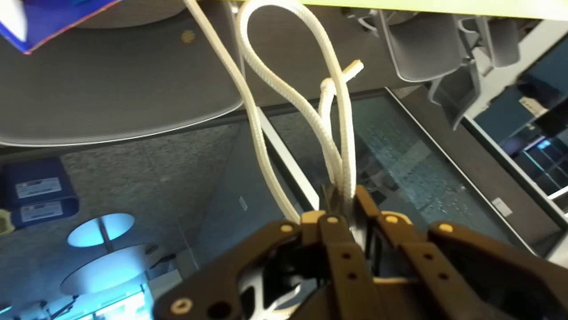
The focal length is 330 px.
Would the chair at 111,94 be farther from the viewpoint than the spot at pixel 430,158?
no
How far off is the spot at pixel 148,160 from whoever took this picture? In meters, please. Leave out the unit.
2.78
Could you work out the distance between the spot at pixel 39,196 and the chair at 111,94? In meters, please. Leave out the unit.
1.80
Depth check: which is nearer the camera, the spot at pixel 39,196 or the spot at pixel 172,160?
spot at pixel 39,196
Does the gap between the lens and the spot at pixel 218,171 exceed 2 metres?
yes
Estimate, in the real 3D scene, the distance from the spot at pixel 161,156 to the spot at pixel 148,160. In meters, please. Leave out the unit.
0.11
